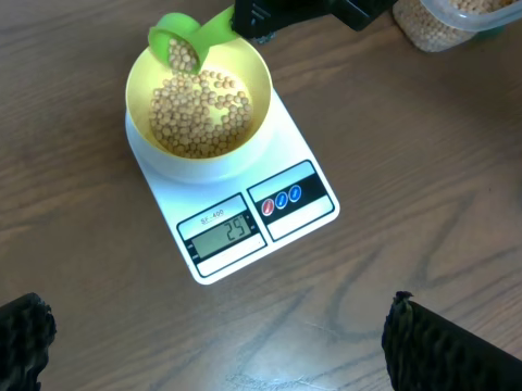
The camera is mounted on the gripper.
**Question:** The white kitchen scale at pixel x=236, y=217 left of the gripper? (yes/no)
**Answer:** No.

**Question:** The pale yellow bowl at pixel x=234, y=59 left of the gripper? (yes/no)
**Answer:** No.

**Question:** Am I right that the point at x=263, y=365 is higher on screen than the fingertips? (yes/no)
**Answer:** No.

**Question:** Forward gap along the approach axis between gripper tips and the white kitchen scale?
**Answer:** I'd say 8.4 inches.

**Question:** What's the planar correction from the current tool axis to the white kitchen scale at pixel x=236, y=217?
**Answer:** It's 0.6 inches right and 3.5 inches down.

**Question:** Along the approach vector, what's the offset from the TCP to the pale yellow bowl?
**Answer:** That'd be 10.5 inches.

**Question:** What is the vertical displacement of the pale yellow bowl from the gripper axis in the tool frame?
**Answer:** A correction of 1.7 inches up.

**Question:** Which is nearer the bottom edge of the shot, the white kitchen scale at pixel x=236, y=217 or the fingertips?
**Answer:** The fingertips are nearer the bottom of the shot than the white kitchen scale at pixel x=236, y=217.

